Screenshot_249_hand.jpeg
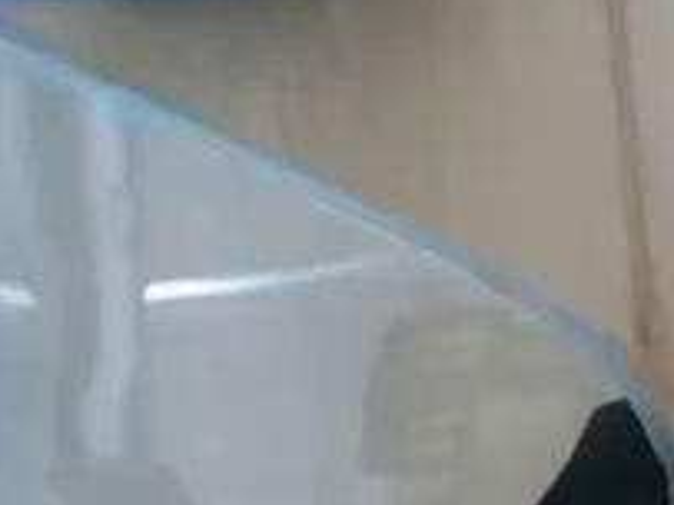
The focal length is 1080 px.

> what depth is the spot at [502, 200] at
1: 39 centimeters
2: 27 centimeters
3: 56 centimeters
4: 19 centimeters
2
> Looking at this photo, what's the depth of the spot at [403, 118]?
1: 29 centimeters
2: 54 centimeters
1
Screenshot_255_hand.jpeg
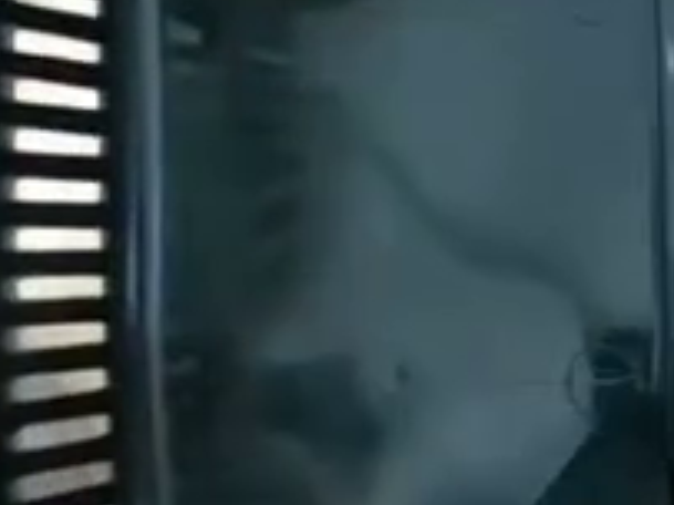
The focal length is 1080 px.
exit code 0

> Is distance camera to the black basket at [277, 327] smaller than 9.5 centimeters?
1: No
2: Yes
1
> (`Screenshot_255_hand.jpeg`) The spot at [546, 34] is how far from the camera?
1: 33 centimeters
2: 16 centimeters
2
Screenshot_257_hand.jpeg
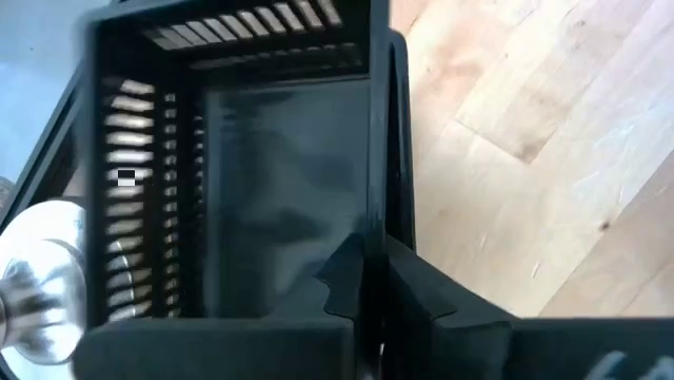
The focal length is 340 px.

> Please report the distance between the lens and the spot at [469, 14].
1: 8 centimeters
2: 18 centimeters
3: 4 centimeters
2
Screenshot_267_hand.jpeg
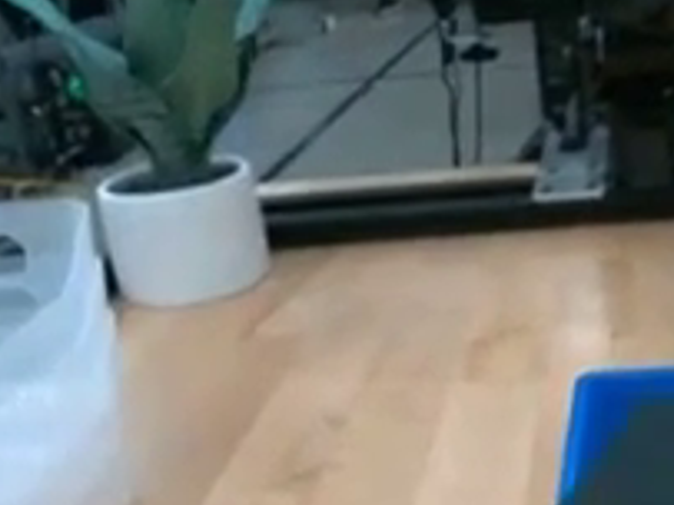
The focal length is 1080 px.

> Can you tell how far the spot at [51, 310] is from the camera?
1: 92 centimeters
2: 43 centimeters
2
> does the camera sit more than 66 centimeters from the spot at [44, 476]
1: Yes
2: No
2
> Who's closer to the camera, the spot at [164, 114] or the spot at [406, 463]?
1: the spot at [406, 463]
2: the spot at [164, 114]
1
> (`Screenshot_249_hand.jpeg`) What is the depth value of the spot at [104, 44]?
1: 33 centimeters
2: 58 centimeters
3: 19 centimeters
1
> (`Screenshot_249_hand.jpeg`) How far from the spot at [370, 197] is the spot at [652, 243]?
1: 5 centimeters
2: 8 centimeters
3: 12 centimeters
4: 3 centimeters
2
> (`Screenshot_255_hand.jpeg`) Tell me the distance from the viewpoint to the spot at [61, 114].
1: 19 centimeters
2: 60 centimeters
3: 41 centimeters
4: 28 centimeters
1
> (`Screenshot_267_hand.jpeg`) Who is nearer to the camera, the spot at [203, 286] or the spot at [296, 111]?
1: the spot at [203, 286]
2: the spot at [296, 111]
1
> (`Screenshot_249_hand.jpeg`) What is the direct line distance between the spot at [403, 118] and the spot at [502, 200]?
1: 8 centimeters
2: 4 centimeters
2
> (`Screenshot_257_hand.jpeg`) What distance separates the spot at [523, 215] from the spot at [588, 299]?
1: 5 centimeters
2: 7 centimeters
1
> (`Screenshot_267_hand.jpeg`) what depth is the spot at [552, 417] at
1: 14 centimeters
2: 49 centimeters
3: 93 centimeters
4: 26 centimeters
2
